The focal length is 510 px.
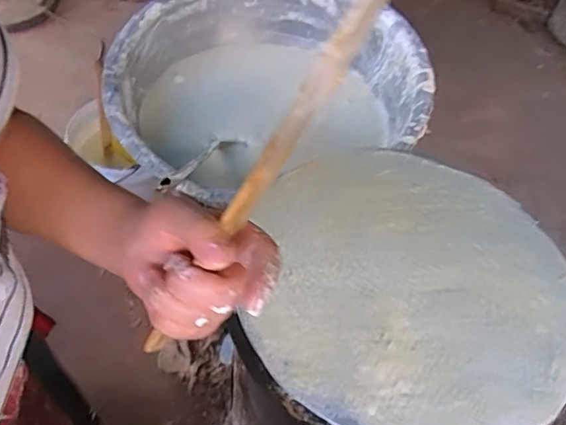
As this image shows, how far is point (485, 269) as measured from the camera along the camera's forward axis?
56.5 centimetres

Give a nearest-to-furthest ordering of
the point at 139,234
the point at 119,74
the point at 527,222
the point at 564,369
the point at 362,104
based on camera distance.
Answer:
the point at 139,234 → the point at 564,369 → the point at 527,222 → the point at 119,74 → the point at 362,104

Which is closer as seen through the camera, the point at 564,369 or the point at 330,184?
the point at 564,369

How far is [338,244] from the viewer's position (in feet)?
1.88

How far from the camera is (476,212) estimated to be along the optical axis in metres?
0.61

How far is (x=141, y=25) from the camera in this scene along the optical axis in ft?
3.08

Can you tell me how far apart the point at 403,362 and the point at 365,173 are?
260 millimetres

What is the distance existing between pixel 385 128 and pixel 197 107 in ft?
1.19

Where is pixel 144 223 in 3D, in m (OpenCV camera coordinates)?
(-0.080, 0.006, 0.294)

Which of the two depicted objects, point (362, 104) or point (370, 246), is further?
point (362, 104)

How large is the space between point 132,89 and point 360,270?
59.4cm

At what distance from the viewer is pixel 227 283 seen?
0.28m

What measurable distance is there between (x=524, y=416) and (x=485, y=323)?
0.09 m

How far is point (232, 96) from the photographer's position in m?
1.02

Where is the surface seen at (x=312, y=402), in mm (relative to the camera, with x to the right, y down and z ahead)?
(26, 172, 464)

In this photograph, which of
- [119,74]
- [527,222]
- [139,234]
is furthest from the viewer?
[119,74]

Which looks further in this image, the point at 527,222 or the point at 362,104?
the point at 362,104

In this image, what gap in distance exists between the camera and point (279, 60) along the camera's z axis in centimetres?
109.5

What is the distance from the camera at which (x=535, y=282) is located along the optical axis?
56.3 centimetres

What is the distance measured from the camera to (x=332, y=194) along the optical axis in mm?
637

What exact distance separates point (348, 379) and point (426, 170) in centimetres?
29.8

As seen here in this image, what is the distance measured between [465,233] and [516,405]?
19.1 cm

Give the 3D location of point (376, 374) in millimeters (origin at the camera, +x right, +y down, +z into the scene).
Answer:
(88, 151, 482)
